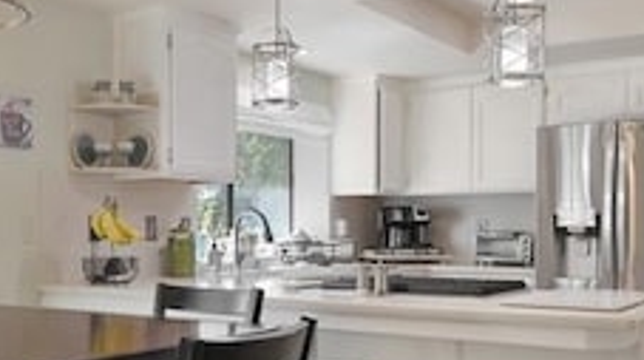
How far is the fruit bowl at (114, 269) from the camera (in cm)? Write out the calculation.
Endpoints: (81, 270), (139, 269)
True span: about 27.4 cm
Apparent span = sqrt((139 - 81)^2 + (270 - 269)^2) = 58 px
Focal length: about 890 px
Depth = focal length * true span / apparent span = 890 * 27.4 / 58 = 420.4 cm
